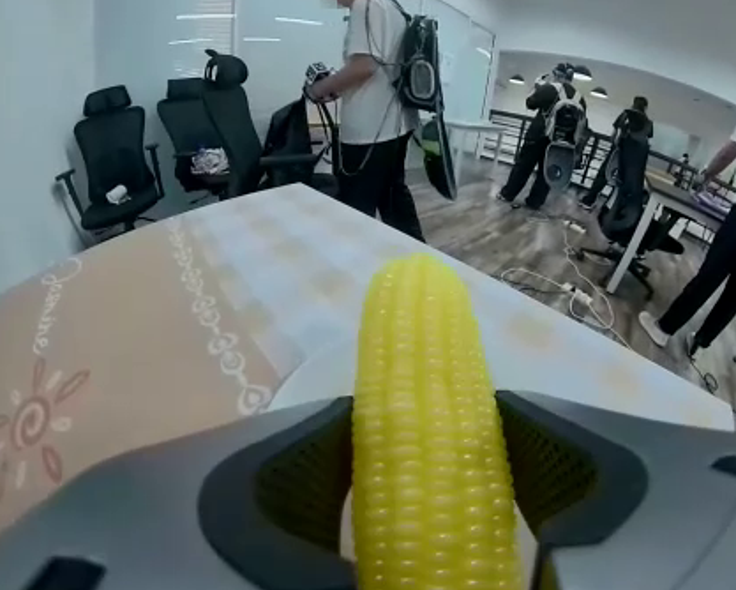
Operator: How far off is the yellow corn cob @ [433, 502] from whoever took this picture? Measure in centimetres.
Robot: 6.2 cm or so.
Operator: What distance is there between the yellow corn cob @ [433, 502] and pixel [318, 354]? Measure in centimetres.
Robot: Close to 12.3 cm.
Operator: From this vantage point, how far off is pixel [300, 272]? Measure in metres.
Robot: Around 0.247 m.
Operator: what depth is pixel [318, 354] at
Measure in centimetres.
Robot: It's 17.4 cm away.
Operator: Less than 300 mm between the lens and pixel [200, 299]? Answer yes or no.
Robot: Yes.
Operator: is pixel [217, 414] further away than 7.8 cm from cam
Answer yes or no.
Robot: Yes.
